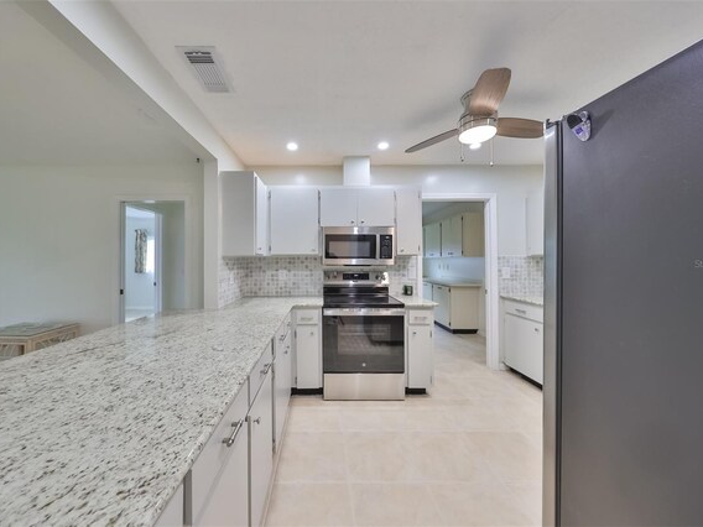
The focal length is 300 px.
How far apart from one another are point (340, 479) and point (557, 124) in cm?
202

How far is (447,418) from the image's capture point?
244 cm

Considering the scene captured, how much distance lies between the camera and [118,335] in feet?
5.20

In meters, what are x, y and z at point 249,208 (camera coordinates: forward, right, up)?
(2.69, -0.93, 0.50)

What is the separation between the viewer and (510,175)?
3.55 meters

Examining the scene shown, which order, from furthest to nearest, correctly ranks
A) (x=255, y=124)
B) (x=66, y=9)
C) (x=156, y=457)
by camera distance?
(x=255, y=124) > (x=66, y=9) > (x=156, y=457)

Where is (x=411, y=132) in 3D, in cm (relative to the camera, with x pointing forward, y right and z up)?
(263, 52, 114)

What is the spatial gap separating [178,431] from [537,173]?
13.5 feet

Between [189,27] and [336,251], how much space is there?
2.07m

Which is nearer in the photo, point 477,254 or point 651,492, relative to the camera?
point 651,492

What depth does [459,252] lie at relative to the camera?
527 cm

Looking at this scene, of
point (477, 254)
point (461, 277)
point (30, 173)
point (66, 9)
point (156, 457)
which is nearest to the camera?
point (156, 457)

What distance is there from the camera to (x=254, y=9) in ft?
4.33

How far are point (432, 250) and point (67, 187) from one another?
5967 millimetres

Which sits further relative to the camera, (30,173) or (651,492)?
(30,173)

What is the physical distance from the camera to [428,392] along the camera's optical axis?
2.90 metres

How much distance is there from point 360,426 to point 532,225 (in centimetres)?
281

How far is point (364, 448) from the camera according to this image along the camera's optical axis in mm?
2038

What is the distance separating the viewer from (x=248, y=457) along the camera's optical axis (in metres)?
1.14

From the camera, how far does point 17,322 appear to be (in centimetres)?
305

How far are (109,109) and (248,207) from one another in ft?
3.78

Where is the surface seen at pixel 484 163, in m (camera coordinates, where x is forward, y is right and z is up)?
(3.52, 1.53, 1.15)

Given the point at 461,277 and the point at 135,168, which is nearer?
the point at 135,168
